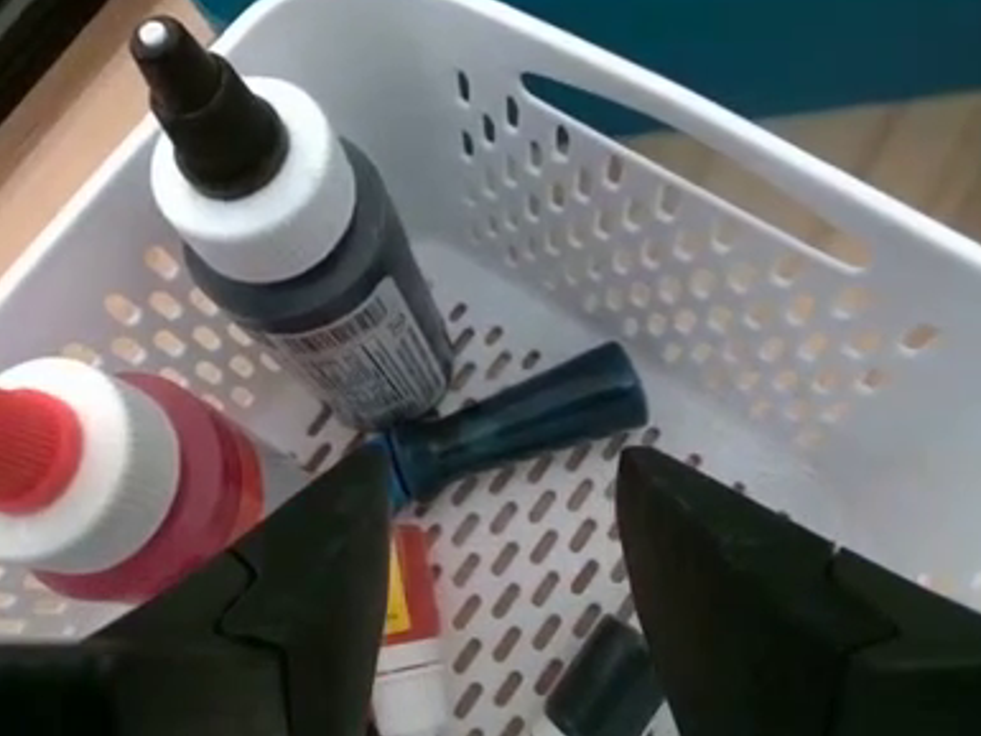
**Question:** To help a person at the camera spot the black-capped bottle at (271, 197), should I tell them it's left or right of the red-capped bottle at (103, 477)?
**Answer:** right

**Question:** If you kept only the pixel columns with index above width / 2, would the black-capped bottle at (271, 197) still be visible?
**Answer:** no

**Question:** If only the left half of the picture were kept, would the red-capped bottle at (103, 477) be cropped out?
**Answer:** no

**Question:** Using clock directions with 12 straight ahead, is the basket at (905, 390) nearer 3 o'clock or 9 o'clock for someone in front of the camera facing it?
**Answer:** 9 o'clock

